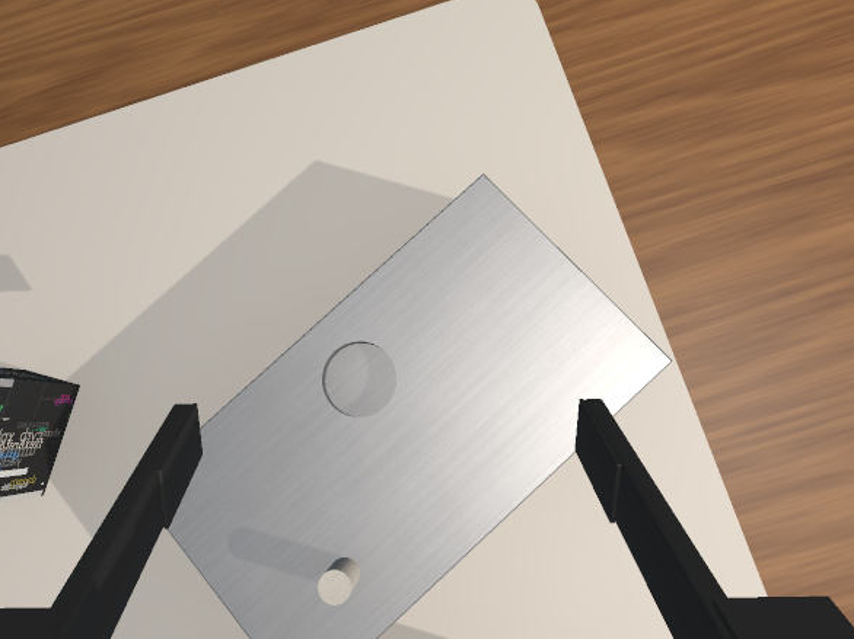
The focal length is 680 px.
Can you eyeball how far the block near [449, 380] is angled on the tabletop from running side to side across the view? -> 42°.
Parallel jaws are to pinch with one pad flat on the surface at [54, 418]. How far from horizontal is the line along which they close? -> 0°.
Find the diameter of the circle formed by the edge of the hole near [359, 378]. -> 0.023m.
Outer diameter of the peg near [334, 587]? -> 0.009m.
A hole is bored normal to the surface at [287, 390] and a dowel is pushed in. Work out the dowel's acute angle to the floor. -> 90°.
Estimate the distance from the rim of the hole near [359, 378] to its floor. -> 0.005m.
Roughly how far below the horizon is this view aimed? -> 81°.
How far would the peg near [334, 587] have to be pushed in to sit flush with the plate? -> 0.016m.
